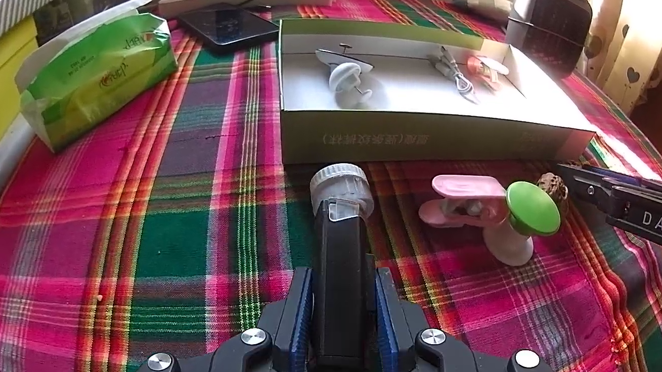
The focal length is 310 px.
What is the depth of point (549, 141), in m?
0.187
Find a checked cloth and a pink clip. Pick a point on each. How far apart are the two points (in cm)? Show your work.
Checked cloth: pixel (129, 245), depth ≈ 12.8 cm
Pink clip: pixel (474, 199), depth ≈ 14.3 cm
Gap in the image plane ≈ 17.2 cm
Depth gap = 14.3 - 12.8 = 1.5 cm
Straight-line distance = sqrt(gap in the image plane^2 + depth gap^2) = sqrt(17.2^2 + 1.5^2) = 17.3 cm
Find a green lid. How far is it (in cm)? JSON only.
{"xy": [533, 211], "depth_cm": 13.0}
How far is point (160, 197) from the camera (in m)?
0.149
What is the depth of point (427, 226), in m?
0.155
